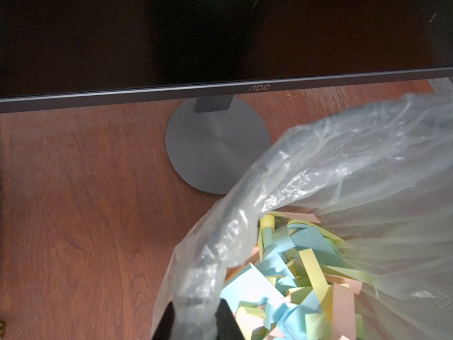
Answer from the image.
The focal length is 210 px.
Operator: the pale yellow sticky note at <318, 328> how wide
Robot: It's about 2.1 cm across.
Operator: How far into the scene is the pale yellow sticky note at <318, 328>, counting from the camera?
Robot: Estimated at 17.4 cm.
